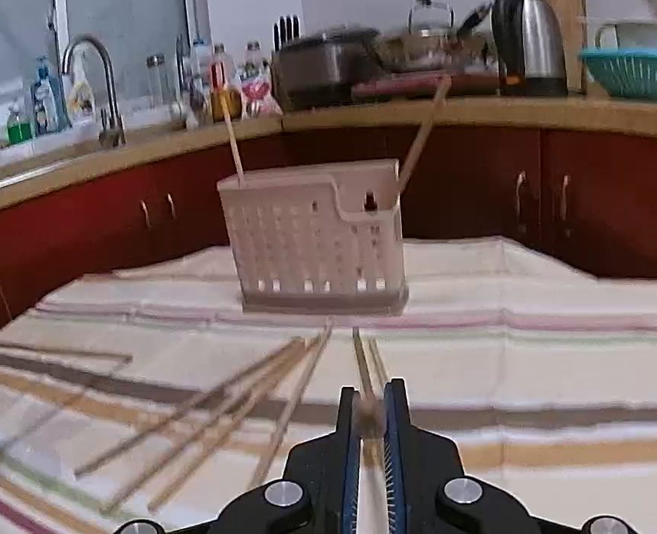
depth of point 194,31
Use inches. Tell me briefly. -> The camera depth at point 194,31 is 64.4 in.
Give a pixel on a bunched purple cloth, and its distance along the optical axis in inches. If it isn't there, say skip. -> skip
